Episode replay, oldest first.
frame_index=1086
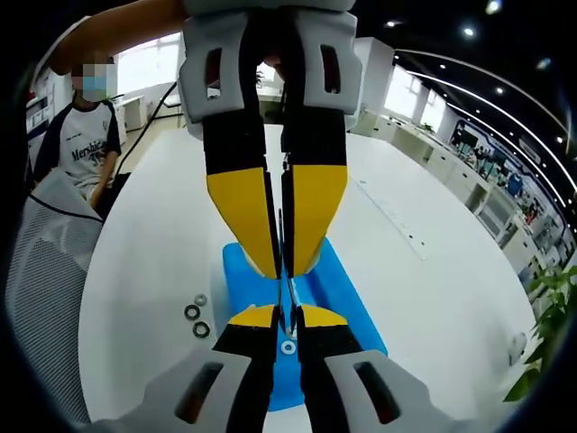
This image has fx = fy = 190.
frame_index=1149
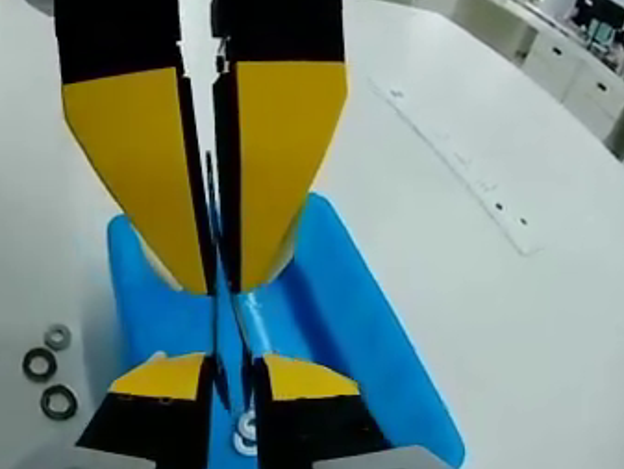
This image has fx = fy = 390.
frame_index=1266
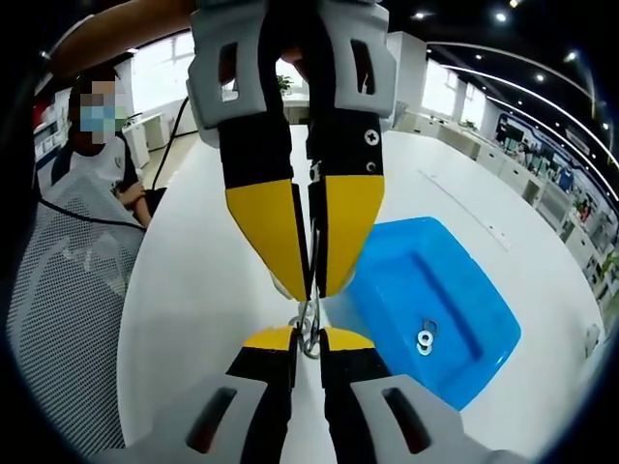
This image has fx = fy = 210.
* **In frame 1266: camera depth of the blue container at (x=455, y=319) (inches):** 6.3
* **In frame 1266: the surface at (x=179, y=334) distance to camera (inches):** 5.4
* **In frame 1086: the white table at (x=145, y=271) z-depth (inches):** 7.6
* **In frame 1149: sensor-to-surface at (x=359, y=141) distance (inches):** 14.7
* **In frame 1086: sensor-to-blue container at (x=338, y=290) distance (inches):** 7.7
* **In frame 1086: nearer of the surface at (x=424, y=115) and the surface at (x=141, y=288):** surface at (x=141, y=288)
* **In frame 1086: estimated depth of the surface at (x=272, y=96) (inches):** 73.2
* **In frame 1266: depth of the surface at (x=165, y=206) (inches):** 11.0
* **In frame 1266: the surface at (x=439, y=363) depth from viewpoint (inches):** 5.0
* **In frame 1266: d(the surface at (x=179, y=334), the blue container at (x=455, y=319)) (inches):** 10.4
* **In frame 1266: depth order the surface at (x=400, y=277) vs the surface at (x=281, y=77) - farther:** surface at (x=281, y=77)
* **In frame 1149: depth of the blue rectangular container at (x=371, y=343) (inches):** 7.6
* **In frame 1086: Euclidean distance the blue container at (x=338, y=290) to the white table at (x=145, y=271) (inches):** 9.7
